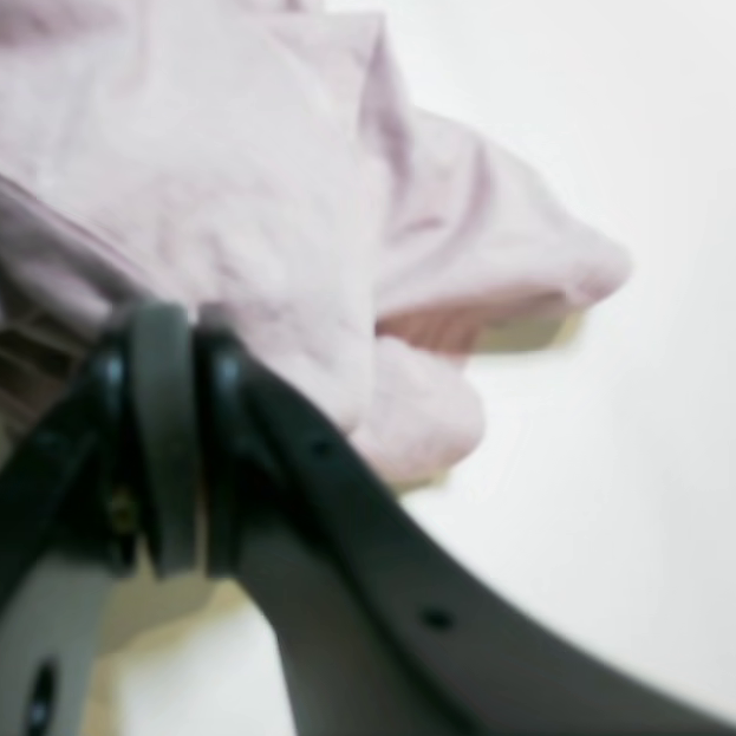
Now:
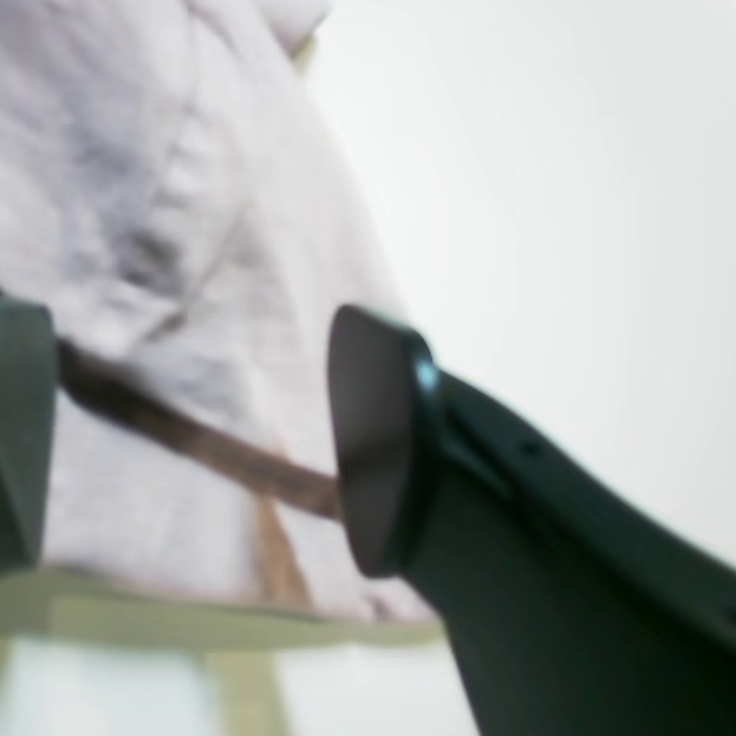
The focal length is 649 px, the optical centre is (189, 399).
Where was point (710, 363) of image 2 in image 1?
out of view
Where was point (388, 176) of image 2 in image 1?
[673, 376]
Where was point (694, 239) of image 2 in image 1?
out of view
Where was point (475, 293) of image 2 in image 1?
out of view
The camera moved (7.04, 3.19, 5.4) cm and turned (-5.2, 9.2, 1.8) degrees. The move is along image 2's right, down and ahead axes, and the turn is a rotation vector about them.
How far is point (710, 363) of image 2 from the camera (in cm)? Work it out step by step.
Same point in image 1: out of view, so can't triangulate
Depth ≈ 21.6 cm
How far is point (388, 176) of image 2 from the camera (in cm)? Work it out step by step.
Same point in image 1: (673, 376)
Lens distortion: small
With the camera's turn undone = (673, 376) rotated by (5.2, -9.2, -1.8) degrees = (528, 309)
Parallax in x = 528 − 388 = 140 px
Pixels from centre = 528 − 189 = 339 px
Depth = (focal length × move right − pixels from centre × move ahead) / parallax = (649 × 7.04 − 339 × 5.4) / 140 = (4568.96 − 1830.6) / 140 = 2738.36 / 140 = 19.6 cm
